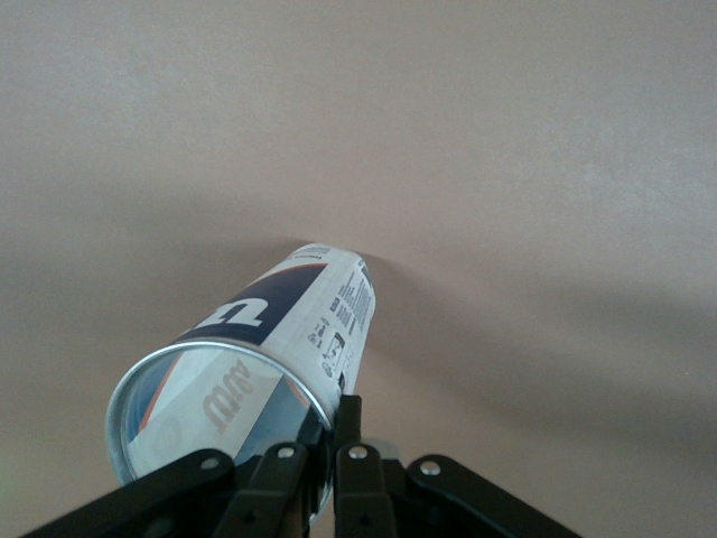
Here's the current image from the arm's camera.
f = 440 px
what depth is the can near (279, 332) at
(in inches)
=> about 6.0 inches
Is it the point at (95, 410) or the point at (688, 240) that's farther from the camera?
=> the point at (95, 410)
closer one? the point at (530, 508) / the point at (76, 175)
=> the point at (530, 508)
